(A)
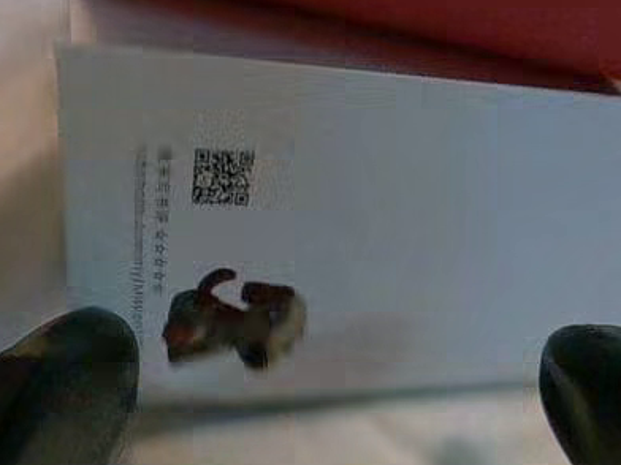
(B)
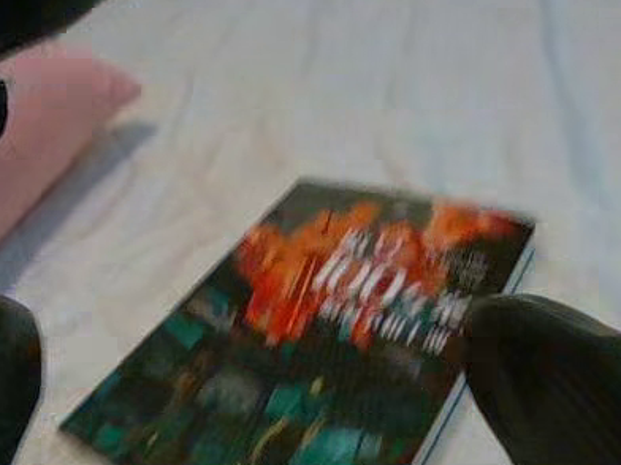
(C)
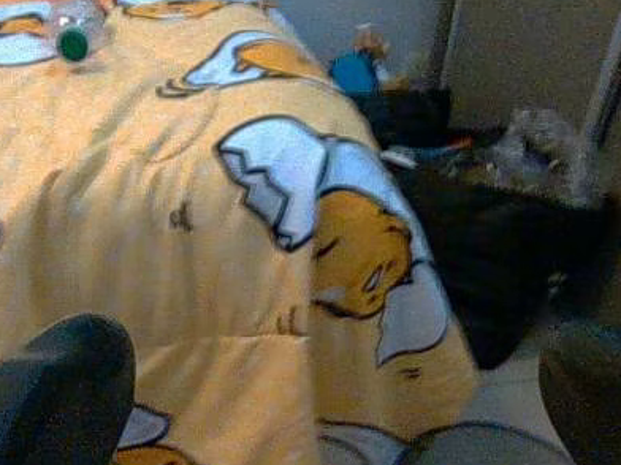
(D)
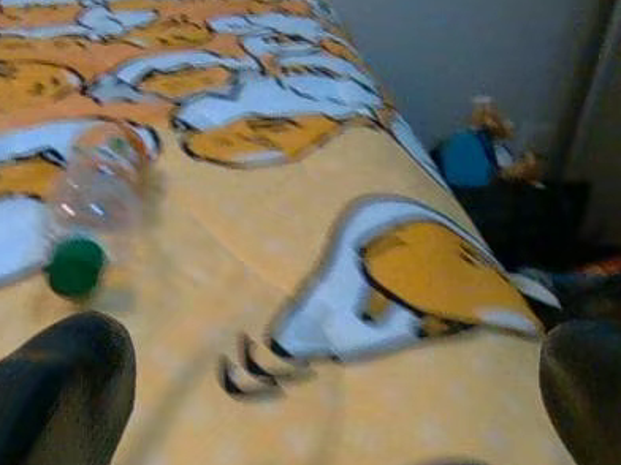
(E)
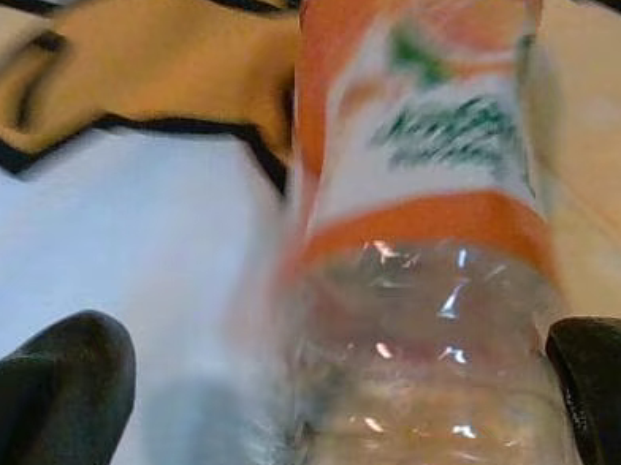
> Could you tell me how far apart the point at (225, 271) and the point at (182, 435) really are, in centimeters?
Approx. 4cm.
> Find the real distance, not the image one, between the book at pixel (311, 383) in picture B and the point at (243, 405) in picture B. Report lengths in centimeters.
Approx. 3cm.
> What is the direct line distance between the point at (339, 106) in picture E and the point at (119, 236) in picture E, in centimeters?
Approx. 6cm.
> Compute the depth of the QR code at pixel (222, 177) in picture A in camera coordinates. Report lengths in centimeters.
Approx. 11cm.
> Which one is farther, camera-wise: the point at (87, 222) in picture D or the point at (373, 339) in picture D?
The point at (87, 222) in picture D.
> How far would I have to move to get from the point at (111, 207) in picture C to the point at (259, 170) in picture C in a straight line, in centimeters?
Approx. 11cm.
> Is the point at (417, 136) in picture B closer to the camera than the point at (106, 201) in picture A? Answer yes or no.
No.
